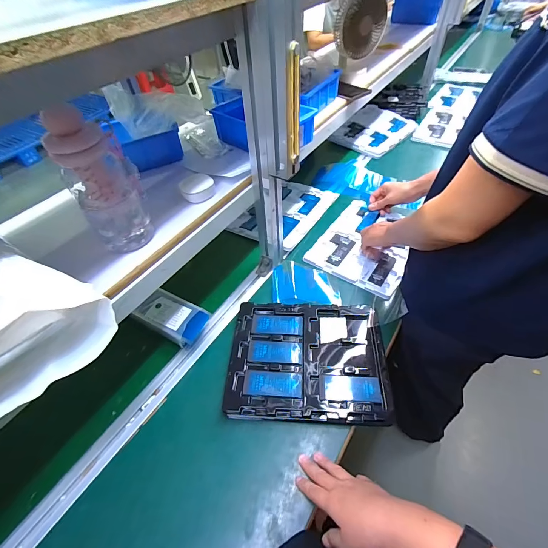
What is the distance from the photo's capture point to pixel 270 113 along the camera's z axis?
1.509ft

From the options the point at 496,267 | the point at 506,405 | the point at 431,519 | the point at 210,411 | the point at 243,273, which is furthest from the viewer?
the point at 506,405

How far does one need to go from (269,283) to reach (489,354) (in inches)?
17.07

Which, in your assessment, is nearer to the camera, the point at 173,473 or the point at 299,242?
the point at 173,473

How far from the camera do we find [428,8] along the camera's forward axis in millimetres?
1265

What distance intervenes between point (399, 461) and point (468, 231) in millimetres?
1022

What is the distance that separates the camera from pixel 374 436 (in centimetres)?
110.5

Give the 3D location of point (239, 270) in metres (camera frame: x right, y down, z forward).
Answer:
(-0.083, -0.008, 0.733)

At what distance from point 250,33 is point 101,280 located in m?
0.385

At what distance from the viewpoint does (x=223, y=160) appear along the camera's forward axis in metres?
0.635

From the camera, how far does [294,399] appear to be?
50.3 centimetres

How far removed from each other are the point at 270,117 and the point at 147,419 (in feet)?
1.753

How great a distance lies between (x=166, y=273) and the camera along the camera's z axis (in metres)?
0.477

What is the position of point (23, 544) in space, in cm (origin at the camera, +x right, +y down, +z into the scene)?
(-34.0, 36.7, 41.0)

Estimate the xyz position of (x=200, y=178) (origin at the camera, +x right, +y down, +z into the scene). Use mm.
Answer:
(-129, -168, 532)

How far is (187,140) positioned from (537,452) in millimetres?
1745

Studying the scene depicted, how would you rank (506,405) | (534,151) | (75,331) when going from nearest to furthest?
1. (534,151)
2. (75,331)
3. (506,405)

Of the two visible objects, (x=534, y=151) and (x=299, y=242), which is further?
(x=299, y=242)

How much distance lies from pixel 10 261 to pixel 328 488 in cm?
44.7

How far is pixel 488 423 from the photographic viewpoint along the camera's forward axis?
1375mm

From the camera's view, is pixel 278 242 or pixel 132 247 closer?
pixel 132 247

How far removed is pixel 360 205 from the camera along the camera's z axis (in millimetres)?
856

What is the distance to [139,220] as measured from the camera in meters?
0.438
